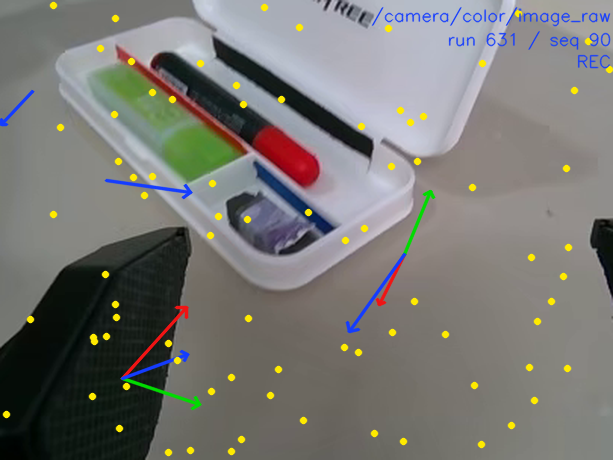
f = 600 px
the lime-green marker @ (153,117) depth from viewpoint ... 281 millimeters.
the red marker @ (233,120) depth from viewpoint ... 279 millimeters.
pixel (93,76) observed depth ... 309 millimeters.
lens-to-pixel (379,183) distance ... 271 millimeters.
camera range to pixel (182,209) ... 254 millimeters.
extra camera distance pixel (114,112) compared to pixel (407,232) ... 40 millimeters.
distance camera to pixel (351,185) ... 270 millimeters.
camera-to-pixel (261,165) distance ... 260 millimeters.
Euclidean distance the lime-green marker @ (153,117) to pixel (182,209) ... 55 millimeters.
